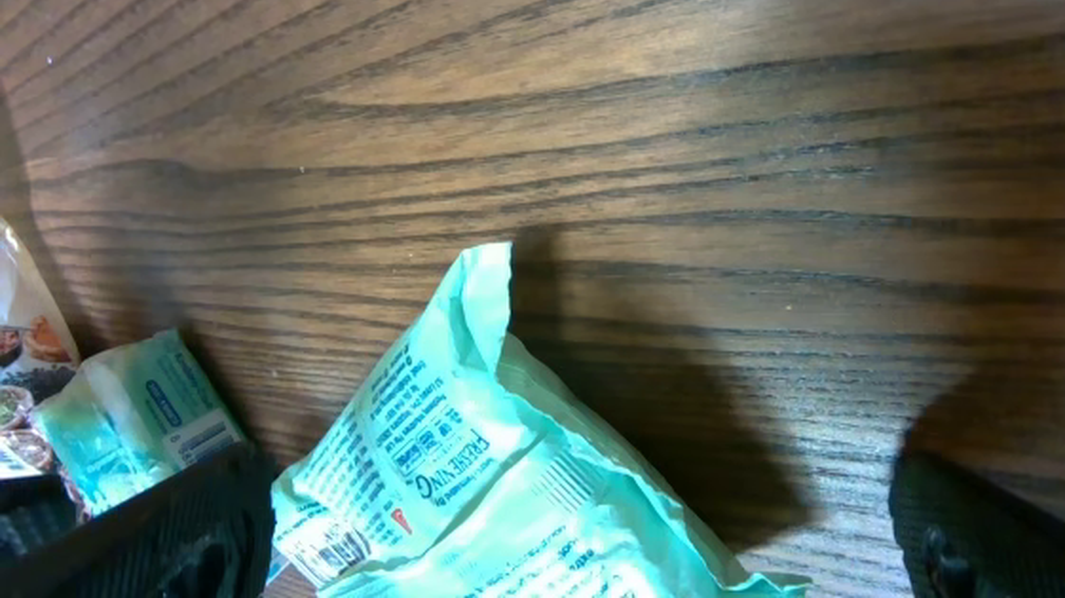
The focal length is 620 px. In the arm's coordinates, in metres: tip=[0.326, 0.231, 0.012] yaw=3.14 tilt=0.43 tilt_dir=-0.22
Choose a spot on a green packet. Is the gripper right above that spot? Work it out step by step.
Green packet: pixel (469, 490)
Going straight down, the gripper lands at: (600, 479)
Error right in the image ≈ -0.021 m
Error up in the image ≈ -0.005 m
Image right, in the arm's axes = (cos(yaw), sin(yaw)) = (cos(3.14), sin(3.14)) = (-1.000, 0.002)
Image up, in the arm's axes = (-sin(yaw), cos(yaw)) = (-0.002, -1.000)
Move = error right × image right + error up × image up = -0.021 × (-1.000, 0.002) + (-0.005) × (-0.002, -1.000) = (0.021, 0.005) m
New position = tip + move = (0.326, 0.231) + (0.021, 0.005) = (0.347, 0.236) m
Length of the move = √(0.021² + 0.005²) = 0.022 m
Lined up (within 0.02 m)? 0.022 ≥ 0.02, so no
